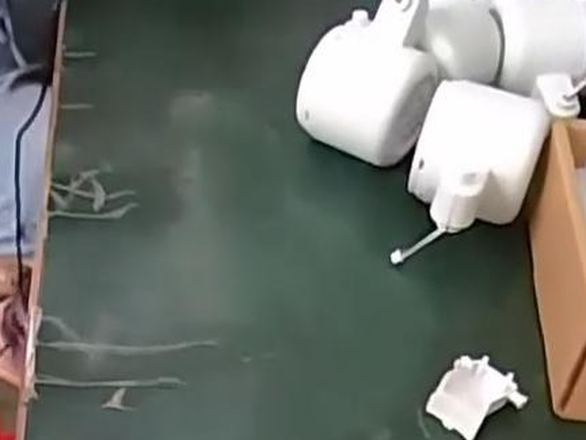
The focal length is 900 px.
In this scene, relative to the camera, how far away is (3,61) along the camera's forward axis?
0.753 metres

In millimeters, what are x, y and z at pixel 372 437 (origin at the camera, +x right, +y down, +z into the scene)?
(30, 82, 333)

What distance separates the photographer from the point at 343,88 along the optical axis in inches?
18.00

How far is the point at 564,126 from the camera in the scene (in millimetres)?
416

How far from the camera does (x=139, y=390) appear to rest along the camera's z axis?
332 millimetres

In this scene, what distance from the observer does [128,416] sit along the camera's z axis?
324mm

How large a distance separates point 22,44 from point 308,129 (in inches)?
15.15

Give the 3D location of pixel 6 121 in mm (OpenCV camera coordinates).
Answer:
(-222, -75, 704)

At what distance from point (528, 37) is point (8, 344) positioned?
0.703 m

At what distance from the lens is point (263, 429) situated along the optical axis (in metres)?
0.329

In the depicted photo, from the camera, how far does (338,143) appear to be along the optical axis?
46.4 centimetres

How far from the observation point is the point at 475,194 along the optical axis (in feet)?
1.271

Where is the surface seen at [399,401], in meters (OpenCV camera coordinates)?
(0.041, 0.071, 0.347)

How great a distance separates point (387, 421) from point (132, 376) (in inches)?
3.89

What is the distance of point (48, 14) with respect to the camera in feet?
2.483
